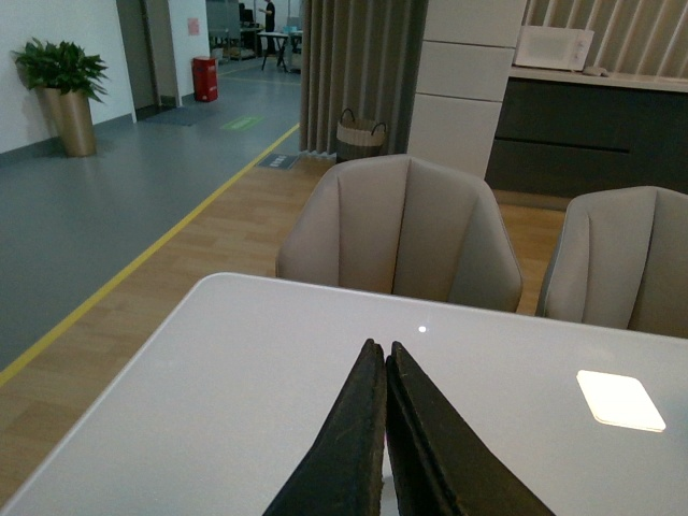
Question: Which is the far one, pixel (569, 424) or pixel (419, 275)? Answer in a sentence.
Answer: Between pixel (569, 424) and pixel (419, 275), the greater distance from the camera belongs to pixel (419, 275).

Question: For this image, is pixel (478, 256) less than 100 cm away from the camera?
Answer: Yes

Question: Am I right that pixel (361, 368) is closer to the camera than pixel (636, 419), or not?
Answer: Yes

Question: does the camera sit more than 60 cm from pixel (331, 275)
Answer: Yes

Question: Depth to pixel (329, 204), please. (Unit: centimeters) Answer in a sentence.
Answer: Pixel (329, 204) is at a depth of 81.3 cm.

